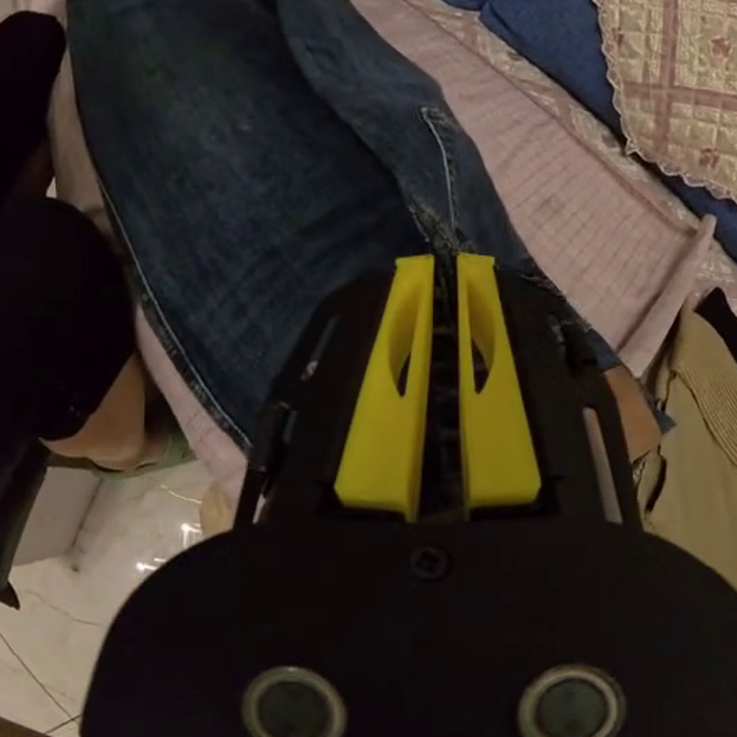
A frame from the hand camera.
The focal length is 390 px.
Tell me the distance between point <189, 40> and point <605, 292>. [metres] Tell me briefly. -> ~0.832 m
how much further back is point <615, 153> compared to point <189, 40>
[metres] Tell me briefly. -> 0.103 m farther.
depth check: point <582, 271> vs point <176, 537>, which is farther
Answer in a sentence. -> Point <176, 537> is further.
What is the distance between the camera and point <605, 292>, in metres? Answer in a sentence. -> The camera is 0.504 m from point <605, 292>.
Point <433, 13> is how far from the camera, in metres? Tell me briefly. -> Looks like 0.628 m.
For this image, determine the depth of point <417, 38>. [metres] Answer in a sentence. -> It's about 0.582 m away.
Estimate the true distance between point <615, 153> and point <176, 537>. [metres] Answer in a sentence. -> I'd say 1.490 m.
